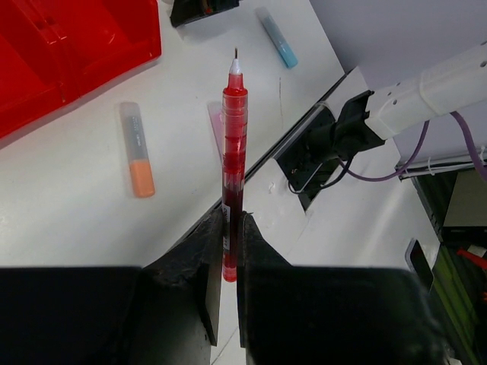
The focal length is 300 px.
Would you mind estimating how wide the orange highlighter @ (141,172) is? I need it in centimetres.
approx. 2.3 centimetres
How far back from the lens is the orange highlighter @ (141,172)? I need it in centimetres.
approx. 35.8 centimetres
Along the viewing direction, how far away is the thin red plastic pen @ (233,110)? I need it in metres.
approx. 0.108 metres
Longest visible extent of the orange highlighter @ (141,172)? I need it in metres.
approx. 0.118 metres
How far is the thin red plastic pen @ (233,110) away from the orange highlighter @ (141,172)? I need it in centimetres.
approx. 27.7 centimetres
